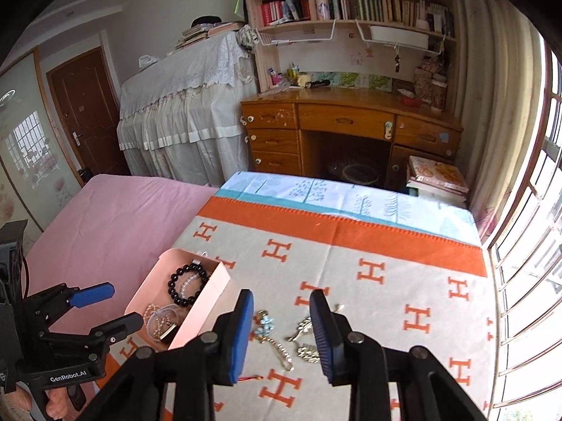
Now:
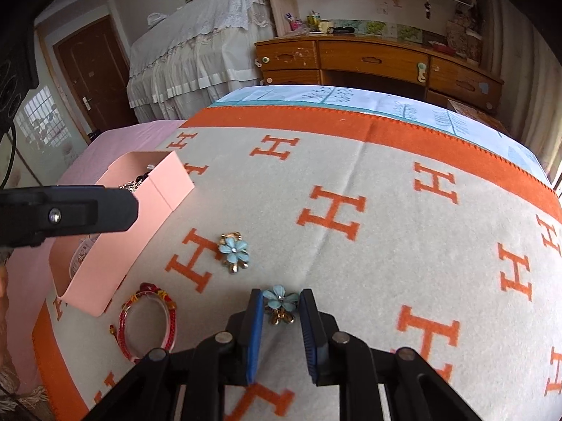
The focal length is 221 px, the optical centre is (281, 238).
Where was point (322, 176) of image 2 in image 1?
[306, 274]
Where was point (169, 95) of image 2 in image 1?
[160, 144]
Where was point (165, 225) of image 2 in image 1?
[218, 304]
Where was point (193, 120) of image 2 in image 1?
[208, 208]
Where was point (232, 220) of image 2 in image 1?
[261, 303]
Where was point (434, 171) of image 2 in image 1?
[371, 263]
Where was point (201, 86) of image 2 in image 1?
[191, 140]
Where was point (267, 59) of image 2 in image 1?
[251, 118]
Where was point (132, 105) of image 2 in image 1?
[121, 148]
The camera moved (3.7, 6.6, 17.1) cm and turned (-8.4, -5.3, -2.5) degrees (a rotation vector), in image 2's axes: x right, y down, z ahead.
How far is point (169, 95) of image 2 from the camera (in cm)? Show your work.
Match in image 1: (160, 144)
Lens distortion: too large to triangulate
Depth by eye ≈ 114.4 cm
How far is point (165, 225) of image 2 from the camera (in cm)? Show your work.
Match in image 1: (218, 304)
Lens distortion: too large to triangulate
Depth by eye ≈ 19.3 cm
